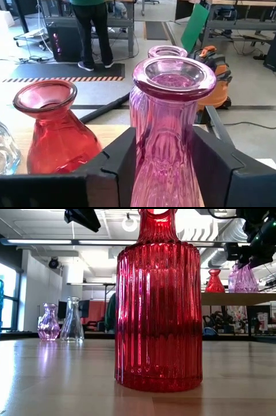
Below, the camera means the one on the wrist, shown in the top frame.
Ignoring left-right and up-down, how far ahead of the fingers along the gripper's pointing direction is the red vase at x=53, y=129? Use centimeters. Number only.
2.8
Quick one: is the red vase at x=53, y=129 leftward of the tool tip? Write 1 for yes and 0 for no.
1
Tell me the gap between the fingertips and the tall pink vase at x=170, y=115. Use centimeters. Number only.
2.2
